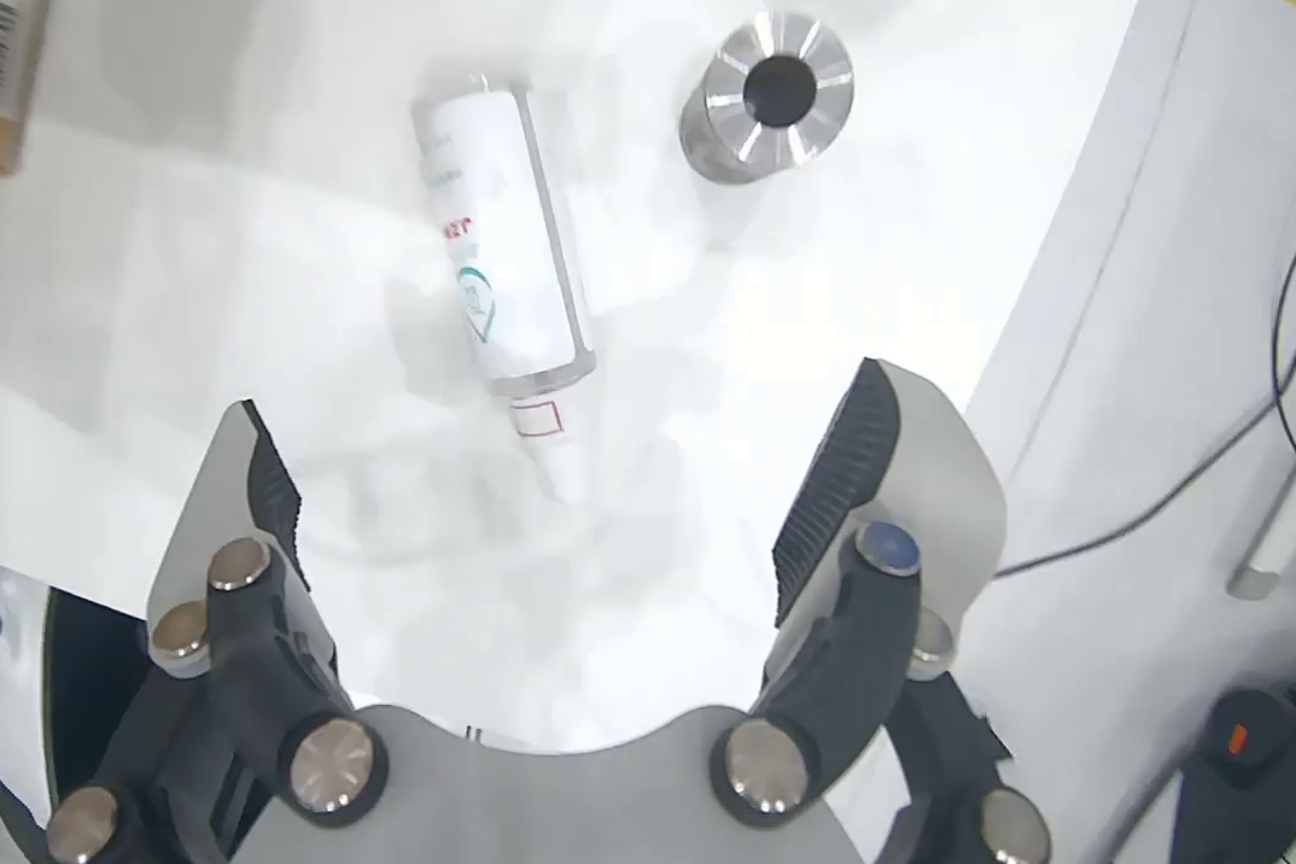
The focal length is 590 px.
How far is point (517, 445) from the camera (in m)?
0.23
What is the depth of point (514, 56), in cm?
20.6
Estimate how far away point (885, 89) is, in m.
0.20
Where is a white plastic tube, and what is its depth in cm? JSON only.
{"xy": [489, 176], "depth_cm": 18.1}
